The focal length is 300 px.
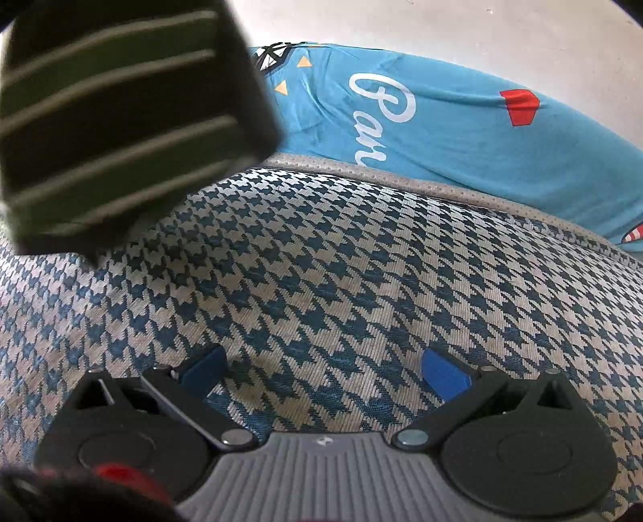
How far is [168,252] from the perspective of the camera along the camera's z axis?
212 mm

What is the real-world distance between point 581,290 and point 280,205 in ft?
0.996

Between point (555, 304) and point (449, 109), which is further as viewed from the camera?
point (449, 109)

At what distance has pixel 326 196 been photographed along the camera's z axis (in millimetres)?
286

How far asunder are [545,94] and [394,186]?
0.309 meters

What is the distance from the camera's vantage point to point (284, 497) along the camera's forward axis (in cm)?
4.0

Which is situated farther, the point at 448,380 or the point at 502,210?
the point at 502,210

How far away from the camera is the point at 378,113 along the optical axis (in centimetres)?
30.9

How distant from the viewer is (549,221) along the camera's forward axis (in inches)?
11.77

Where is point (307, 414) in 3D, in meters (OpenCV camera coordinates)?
(-0.008, 0.063, 0.133)

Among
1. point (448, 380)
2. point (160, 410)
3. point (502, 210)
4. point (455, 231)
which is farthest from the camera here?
point (502, 210)

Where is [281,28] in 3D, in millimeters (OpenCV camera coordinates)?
(-65, -378, 330)

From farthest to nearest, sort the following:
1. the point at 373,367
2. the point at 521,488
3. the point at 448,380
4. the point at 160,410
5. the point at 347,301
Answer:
the point at 347,301 → the point at 373,367 → the point at 448,380 → the point at 160,410 → the point at 521,488

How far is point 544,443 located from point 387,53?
0.400 m

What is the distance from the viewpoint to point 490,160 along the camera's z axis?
303 mm

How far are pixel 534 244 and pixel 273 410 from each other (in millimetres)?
296

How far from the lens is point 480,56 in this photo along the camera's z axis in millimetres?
296

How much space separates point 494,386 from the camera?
7.3 centimetres

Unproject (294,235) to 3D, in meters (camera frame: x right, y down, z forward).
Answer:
(-0.024, -0.036, 0.237)

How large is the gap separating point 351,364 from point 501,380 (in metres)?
0.090

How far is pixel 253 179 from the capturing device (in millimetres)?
308

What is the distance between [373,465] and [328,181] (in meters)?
0.299

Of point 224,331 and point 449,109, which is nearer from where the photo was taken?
point 224,331
